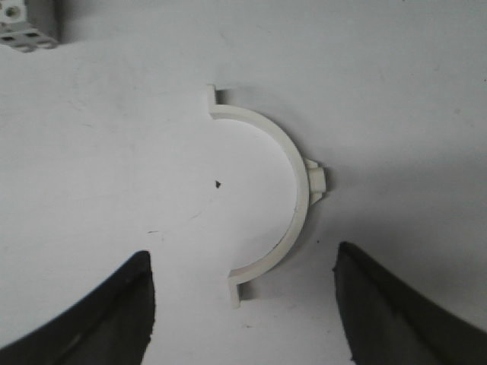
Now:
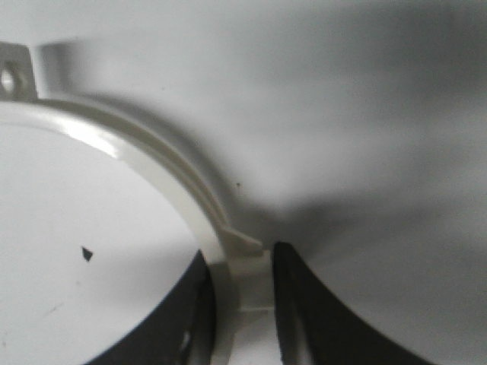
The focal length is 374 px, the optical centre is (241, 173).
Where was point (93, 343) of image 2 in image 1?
[218, 240]
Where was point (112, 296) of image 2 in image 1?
[232, 212]
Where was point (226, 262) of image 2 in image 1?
on the gripper
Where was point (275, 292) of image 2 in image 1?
on the gripper
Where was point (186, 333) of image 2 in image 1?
on the gripper
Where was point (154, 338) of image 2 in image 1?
on the gripper
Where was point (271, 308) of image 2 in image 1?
on the gripper
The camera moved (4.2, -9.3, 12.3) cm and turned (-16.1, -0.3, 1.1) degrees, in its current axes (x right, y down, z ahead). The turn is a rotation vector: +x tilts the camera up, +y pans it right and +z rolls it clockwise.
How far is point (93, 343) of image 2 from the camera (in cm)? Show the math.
In image 1: (218, 240)
Lens distortion: small
Without the rotation = (218, 240) rotated by (16.1, 0.3, -1.1) degrees = (220, 134)
Shift in y = 134 - 343 = -209 px
Pixels from centre = 134 - 173 = -39 px
Depth = (focal length * move down - pixels from centre * move ahead) / shift = (374 * (-9.3) - (-39) * 12.3) / (-209) = (-3478.2 - (-479.7)) / (-209) = -2998.5 / (-209) = 14.3 cm
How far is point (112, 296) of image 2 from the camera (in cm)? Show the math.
In image 1: (232, 212)
Lens distortion: small
Without the rotation = (232, 212) rotated by (16.1, 0.3, -1.1) degrees = (234, 106)
Shift in y = 106 - 296 = -190 px
Pixels from centre = 106 - 173 = -67 px
Depth = (focal length * move down - pixels from centre * move ahead) / shift = (374 * (-9.3) - (-67) * 12.3) / (-190) = (-3478.2 - (-824.1)) / (-190) = -2654.1 / (-190) = 14.0 cm
